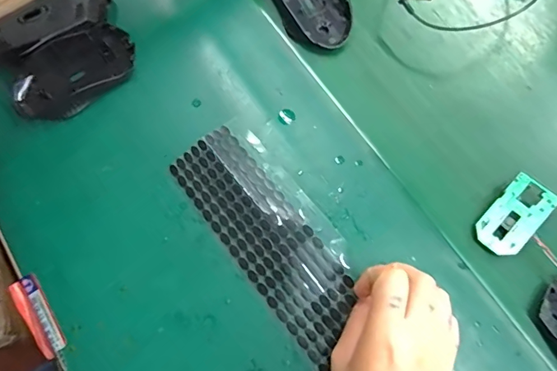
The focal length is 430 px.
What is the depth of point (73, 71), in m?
0.38
